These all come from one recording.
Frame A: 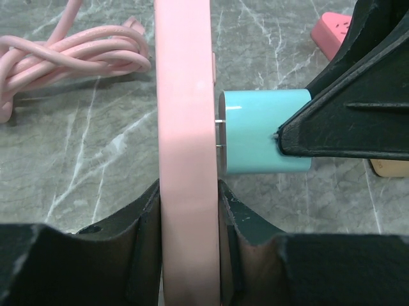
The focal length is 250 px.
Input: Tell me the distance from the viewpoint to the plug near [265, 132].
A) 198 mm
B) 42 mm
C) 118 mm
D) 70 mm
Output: C
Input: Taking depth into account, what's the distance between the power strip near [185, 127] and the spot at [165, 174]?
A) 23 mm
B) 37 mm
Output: A
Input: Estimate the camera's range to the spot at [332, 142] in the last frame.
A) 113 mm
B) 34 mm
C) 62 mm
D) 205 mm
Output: A
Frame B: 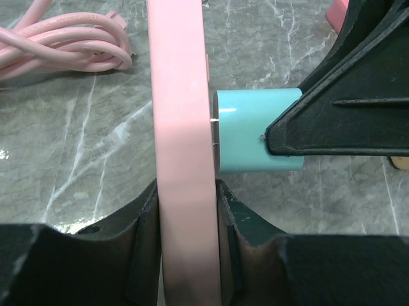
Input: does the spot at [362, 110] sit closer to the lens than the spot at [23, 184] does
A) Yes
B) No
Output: A
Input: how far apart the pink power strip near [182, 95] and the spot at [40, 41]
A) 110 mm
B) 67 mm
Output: A
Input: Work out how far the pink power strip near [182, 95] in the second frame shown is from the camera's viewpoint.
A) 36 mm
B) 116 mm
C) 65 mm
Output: B
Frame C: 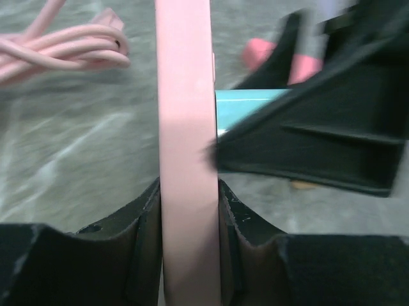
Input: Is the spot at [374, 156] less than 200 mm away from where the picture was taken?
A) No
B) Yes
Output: B
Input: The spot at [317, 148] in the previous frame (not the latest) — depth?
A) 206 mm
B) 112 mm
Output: B
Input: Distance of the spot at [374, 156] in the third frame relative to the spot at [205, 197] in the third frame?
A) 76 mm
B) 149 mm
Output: A
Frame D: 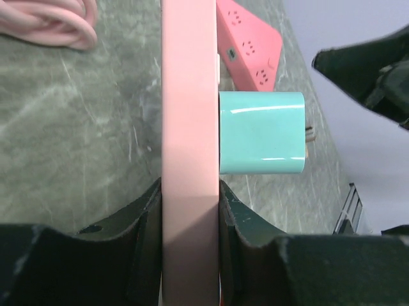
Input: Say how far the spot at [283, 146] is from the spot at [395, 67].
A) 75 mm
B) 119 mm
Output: A
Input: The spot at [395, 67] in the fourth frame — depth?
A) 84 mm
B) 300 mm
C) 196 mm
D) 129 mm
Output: D
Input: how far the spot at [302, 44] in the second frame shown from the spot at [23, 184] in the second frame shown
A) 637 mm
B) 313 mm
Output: B
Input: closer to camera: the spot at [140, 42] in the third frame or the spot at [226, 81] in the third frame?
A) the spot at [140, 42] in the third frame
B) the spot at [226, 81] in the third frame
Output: A
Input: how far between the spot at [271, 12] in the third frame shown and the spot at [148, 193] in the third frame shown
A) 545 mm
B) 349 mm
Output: A
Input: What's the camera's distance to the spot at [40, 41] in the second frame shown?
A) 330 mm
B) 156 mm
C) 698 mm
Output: B
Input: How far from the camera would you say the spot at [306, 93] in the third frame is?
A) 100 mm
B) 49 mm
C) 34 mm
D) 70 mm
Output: A
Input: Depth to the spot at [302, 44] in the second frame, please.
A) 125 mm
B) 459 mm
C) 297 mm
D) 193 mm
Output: C
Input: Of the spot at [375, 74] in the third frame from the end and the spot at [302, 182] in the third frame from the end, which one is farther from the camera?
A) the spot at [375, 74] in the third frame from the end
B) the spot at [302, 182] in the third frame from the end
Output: B
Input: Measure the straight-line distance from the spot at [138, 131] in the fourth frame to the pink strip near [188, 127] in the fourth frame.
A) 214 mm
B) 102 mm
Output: B
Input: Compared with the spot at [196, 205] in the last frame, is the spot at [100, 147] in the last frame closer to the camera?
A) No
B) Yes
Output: A
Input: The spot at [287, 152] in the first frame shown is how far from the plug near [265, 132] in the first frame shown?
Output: 13 mm
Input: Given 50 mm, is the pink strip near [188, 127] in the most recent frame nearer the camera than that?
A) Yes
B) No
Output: B
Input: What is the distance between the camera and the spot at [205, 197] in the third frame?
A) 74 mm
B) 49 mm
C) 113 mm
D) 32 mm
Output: C
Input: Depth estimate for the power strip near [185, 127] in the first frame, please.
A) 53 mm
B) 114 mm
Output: B
